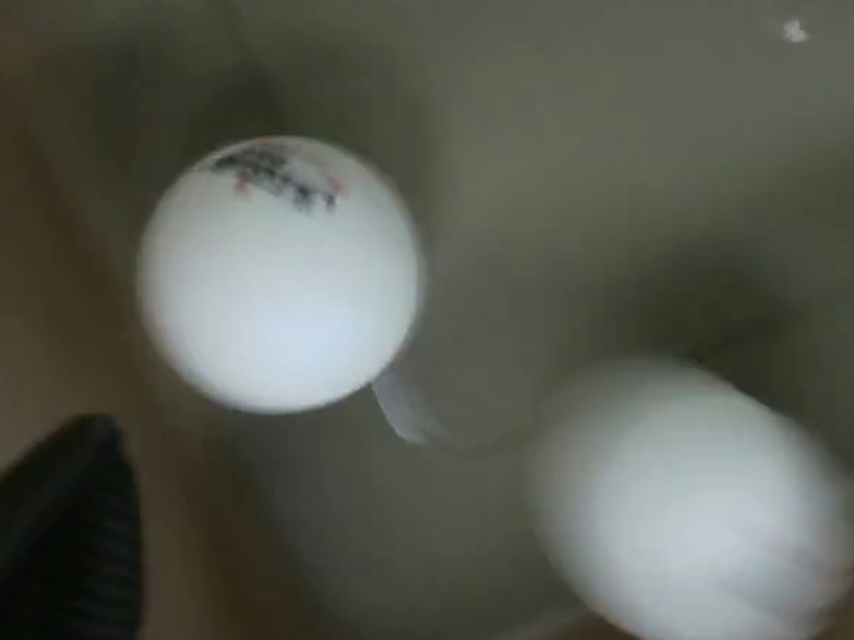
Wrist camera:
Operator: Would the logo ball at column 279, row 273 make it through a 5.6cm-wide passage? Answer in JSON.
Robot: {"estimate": true}
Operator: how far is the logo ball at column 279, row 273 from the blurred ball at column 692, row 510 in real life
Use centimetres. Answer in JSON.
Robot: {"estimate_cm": 7.4}
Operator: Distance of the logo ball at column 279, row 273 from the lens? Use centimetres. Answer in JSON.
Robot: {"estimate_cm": 16.9}
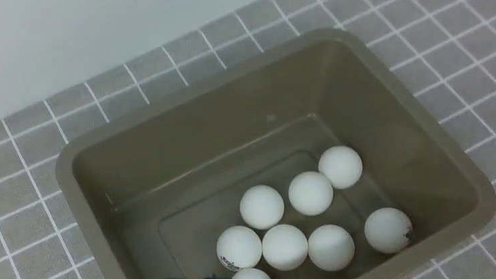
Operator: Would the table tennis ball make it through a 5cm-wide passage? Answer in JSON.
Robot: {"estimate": true}
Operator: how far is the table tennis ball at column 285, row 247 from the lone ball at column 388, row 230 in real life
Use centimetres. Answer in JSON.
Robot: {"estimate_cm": 9.0}
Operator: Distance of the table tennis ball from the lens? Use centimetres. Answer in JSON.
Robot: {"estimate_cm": 51.6}
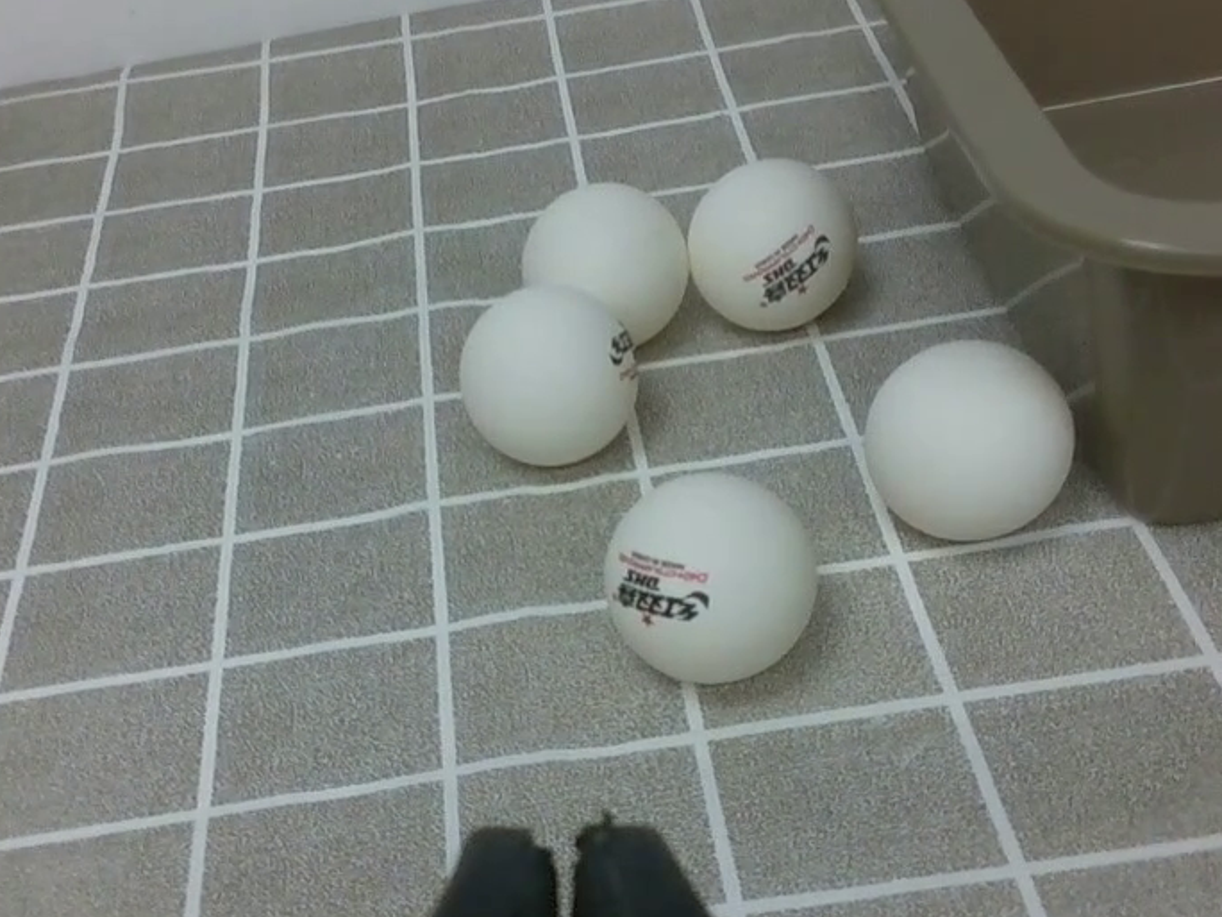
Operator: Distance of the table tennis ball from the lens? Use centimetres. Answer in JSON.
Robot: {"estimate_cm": 29.6}
